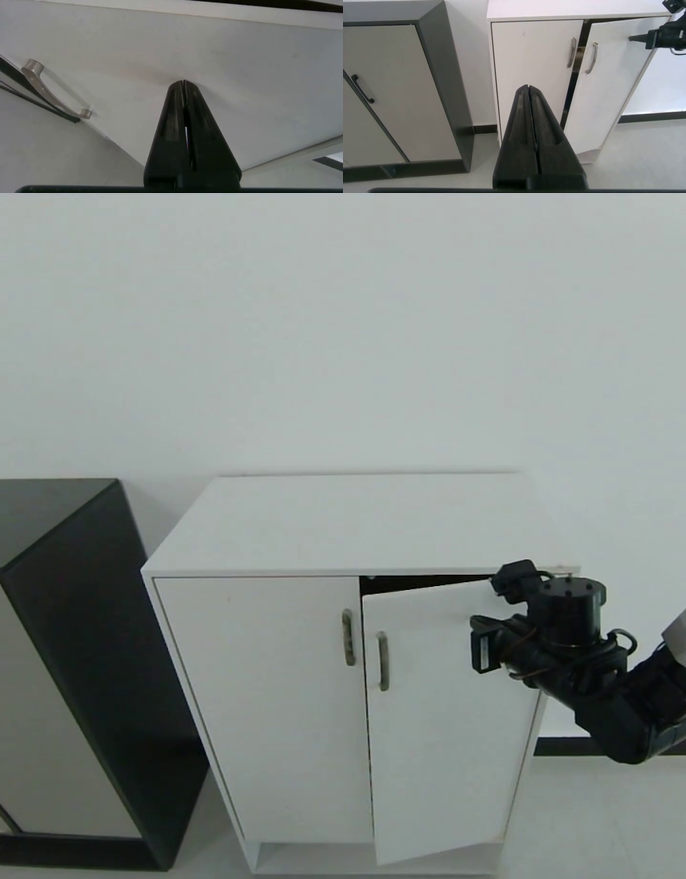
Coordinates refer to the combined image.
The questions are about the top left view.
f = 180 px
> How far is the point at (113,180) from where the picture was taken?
78.1cm
